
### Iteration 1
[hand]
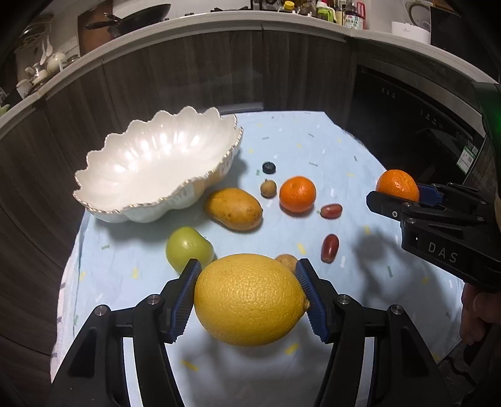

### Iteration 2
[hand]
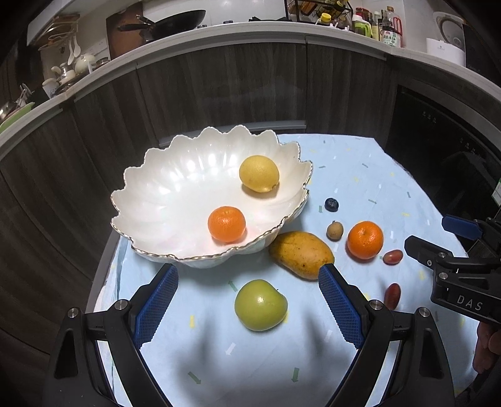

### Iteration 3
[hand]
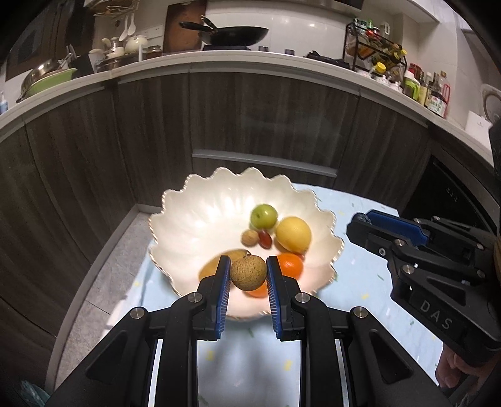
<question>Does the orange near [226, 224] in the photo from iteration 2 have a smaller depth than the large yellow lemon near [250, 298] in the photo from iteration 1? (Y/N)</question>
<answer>N</answer>
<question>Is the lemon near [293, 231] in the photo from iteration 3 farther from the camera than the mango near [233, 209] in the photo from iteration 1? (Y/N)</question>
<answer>Y</answer>
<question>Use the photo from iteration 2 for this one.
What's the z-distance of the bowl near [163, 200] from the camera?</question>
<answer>29.7 cm</answer>
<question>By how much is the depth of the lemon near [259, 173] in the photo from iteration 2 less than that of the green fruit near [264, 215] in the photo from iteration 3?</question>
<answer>4.9 cm</answer>
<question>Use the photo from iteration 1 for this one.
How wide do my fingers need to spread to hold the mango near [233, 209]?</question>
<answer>4.8 cm</answer>
